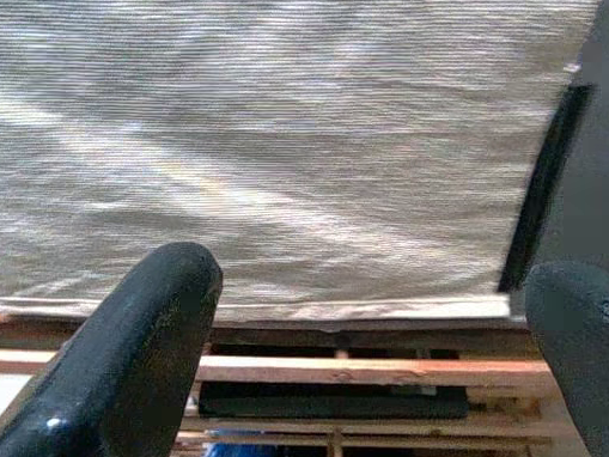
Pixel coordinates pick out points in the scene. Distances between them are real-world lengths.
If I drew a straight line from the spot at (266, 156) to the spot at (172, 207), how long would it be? Approximately 5.2cm.
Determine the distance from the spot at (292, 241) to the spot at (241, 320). Approximately 6.3cm.
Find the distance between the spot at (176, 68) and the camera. Approximately 19.1cm.
